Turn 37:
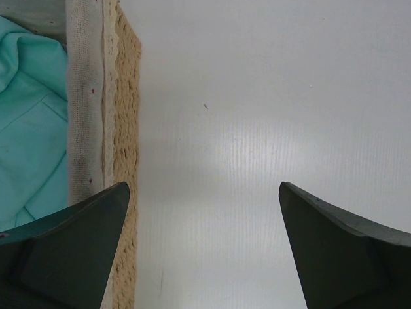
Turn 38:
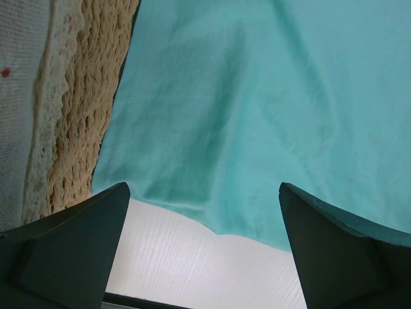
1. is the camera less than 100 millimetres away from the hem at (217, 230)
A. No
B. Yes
A
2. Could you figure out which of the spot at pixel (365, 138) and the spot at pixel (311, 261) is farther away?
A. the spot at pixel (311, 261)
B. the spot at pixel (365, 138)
B
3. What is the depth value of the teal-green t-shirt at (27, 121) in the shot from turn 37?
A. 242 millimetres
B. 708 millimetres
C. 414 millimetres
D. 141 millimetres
A
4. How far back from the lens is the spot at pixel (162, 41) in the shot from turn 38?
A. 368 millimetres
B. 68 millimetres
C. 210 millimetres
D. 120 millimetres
C
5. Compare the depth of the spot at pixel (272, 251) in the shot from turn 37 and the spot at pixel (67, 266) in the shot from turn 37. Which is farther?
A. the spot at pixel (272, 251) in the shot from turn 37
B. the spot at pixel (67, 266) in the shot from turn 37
A
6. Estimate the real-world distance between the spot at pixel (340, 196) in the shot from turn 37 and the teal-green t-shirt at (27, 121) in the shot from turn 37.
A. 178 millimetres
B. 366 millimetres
B
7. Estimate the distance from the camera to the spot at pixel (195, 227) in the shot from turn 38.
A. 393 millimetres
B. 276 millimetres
B
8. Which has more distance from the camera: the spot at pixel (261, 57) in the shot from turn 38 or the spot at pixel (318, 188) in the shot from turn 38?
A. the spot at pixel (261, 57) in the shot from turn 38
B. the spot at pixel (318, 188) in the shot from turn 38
B
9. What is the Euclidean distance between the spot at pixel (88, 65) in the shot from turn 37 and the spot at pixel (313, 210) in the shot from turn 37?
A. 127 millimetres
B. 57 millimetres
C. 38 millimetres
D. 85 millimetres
A
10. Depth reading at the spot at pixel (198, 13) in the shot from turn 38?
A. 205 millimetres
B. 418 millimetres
A
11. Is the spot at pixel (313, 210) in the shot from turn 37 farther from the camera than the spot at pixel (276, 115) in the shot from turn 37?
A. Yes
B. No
B
